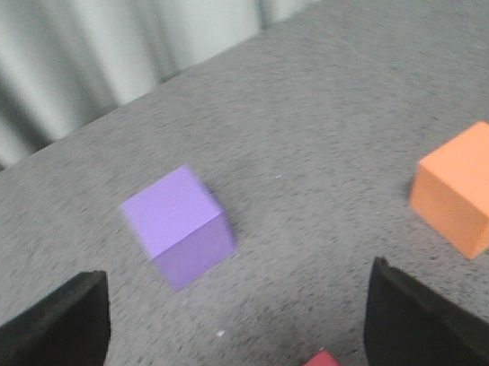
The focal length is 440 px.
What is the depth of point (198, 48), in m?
0.53
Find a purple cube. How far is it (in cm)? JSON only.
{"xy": [180, 223], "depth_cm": 32.6}
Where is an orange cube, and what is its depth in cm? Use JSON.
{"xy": [465, 193], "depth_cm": 29.5}
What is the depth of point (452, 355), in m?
0.08
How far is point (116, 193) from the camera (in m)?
0.44
